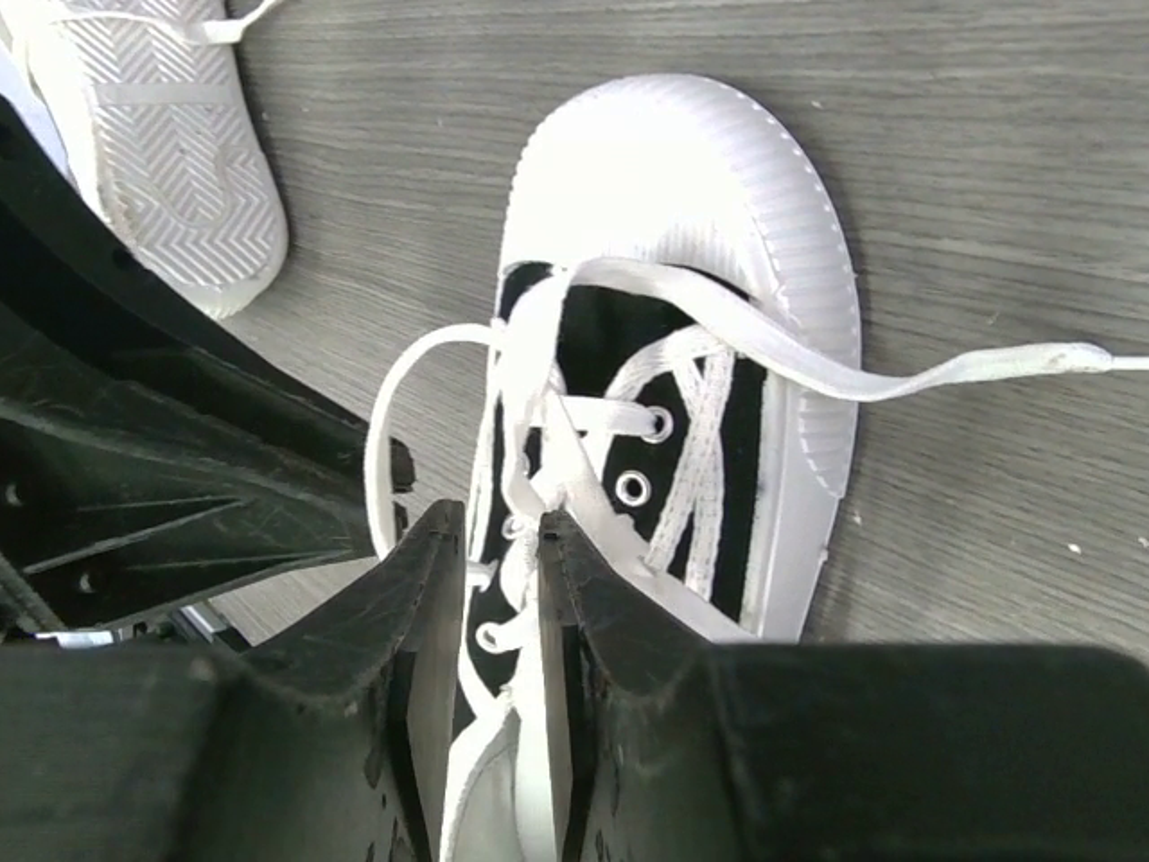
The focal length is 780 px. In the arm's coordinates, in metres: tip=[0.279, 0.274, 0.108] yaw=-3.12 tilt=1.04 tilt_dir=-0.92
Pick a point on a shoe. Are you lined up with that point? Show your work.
Shoe: at (681, 385)
Going straight down, the gripper lands at: (635, 492)
Error right in the image ≈ 0.010 m
Error up in the image ≈ 0.026 m
Image right, in the arm's axes = (cos(yaw), sin(yaw)) = (cos(-3.12), sin(-3.12)) = (-1.000, -0.022)
Image up, in the arm's axes = (-sin(yaw), cos(yaw)) = (0.022, -1.000)
Move = error right * image right + error up * image up = 0.010 * (-1.000, -0.022) + 0.026 * (0.022, -1.000) = (-0.009, -0.026) m
Goal = tip + move = (0.279, 0.274) + (-0.009, -0.026) = (0.270, 0.248) m
Distance to move = sqrt((-0.009)^2 + (-0.026)^2) = 0.028 m
Lined up (within 0.02 m)? 0.028 >= 0.02, so no
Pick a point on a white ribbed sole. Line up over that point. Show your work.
White ribbed sole: at (665, 175)
Going straight down, the gripper lands at: (635, 492)
Error right in the image ≈ 0.003 m
Error up in the image ≈ 0.072 m
Image right, in the arm's axes = (cos(yaw), sin(yaw)) = (cos(-3.12), sin(-3.12)) = (-1.000, -0.022)
Image up, in the arm's axes = (-sin(yaw), cos(yaw)) = (0.022, -1.000)
Move = error right * image right + error up * image up = 0.003 * (-1.000, -0.022) + 0.072 * (0.022, -1.000) = (-0.001, -0.072) m
Goal = tip + move = (0.279, 0.274) + (-0.001, -0.072) = (0.278, 0.202) m
Distance to move = sqrt((-0.001)^2 + (-0.072)^2) = 0.072 m
Already lined up (within 0.02 m)? 0.072 >= 0.02, so no
